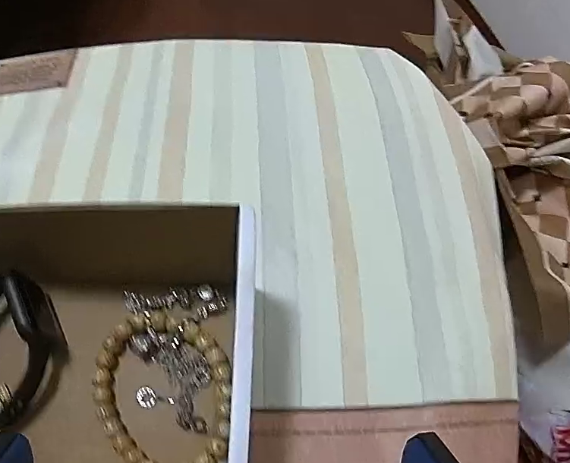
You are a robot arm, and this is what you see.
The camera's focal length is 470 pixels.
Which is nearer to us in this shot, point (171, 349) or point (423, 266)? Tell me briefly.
That's point (171, 349).

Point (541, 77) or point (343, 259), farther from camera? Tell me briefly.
That would be point (541, 77).

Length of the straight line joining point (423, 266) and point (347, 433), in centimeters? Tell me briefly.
Around 10 centimeters.

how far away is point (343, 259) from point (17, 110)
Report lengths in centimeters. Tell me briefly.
Around 26 centimeters, point to point.

